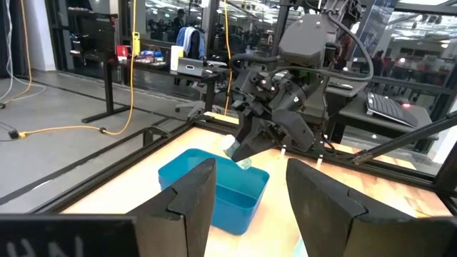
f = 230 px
Vertical TCP aim correction toward the blue bin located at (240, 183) (wrist cam)	down
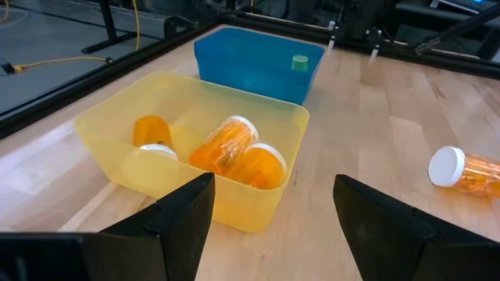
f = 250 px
Vertical TCP aim correction toward the blue bin located at (264, 51) (wrist cam)	up
